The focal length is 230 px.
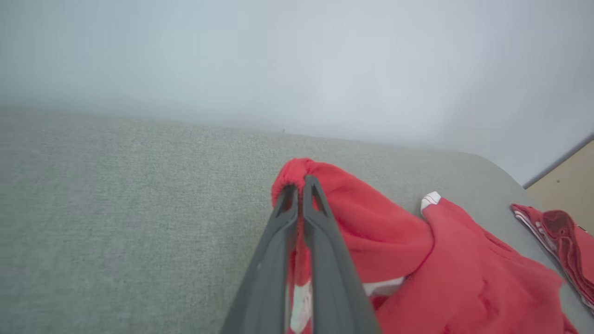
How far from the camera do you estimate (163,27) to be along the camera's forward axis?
0.319 m

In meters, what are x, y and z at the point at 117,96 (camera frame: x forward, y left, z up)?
(0.366, 0.301, 0.135)

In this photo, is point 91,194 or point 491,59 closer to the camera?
point 91,194

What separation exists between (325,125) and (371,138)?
13.7cm

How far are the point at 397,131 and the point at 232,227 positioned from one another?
1.720ft

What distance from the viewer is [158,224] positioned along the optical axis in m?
0.170

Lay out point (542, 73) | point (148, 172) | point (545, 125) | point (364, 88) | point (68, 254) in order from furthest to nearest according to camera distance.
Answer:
1. point (545, 125)
2. point (542, 73)
3. point (364, 88)
4. point (148, 172)
5. point (68, 254)

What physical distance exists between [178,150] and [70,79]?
27.5cm

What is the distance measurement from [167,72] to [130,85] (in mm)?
65

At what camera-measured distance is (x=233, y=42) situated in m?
0.357

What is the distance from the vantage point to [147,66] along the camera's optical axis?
34.8cm

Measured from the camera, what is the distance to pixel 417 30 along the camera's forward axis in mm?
412

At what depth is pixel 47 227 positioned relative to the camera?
14.4 centimetres

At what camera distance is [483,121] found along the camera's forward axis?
625 millimetres

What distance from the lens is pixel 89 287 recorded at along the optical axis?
0.428 feet

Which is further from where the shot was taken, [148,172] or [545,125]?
[545,125]

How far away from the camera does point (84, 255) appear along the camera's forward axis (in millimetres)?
141

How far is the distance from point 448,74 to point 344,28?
11.15 inches

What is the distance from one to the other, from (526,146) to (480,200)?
66.5cm

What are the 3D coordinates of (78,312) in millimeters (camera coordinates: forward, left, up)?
(121, 125, -78)

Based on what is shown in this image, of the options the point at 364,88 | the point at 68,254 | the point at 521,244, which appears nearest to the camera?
the point at 68,254

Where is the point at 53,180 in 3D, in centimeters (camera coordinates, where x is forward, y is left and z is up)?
(16.9, 19.3, -0.3)

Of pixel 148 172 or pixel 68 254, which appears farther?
pixel 148 172
